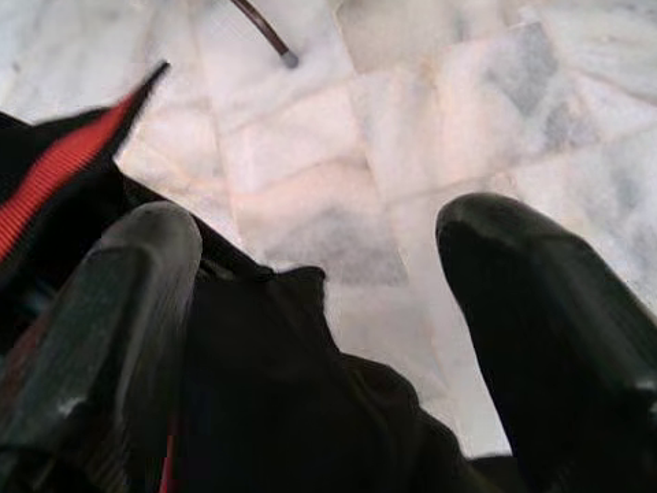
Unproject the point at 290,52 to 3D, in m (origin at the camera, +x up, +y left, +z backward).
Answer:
(0.362, 0.071, -1.021)

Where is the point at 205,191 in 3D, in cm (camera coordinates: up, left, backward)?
(9.9, 21.9, -97.7)

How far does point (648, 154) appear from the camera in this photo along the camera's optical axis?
0.846 m

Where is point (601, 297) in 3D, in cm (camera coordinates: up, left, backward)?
(-0.6, -3.1, -6.5)

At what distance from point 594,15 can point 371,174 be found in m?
0.464

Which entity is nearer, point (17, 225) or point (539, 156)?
point (17, 225)

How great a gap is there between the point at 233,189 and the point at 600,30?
2.201 feet

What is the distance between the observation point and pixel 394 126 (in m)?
0.944

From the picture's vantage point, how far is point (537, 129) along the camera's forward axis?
2.931 feet

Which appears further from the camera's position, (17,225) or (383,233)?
(383,233)

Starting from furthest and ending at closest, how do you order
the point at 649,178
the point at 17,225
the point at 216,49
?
1. the point at 216,49
2. the point at 649,178
3. the point at 17,225

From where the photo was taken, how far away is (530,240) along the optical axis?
7.4cm

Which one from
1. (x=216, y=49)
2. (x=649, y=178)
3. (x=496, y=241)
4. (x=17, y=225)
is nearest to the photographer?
(x=496, y=241)

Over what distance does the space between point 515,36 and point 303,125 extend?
39.6cm

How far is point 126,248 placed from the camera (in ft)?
0.234

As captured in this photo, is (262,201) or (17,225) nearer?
(17,225)

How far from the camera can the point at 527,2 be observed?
3.213ft

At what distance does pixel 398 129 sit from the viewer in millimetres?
941

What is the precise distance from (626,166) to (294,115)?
0.538m

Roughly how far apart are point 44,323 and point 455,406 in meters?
0.773

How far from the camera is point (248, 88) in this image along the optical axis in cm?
103.7

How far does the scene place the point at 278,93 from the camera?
1.017m

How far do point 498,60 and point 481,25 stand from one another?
0.084m
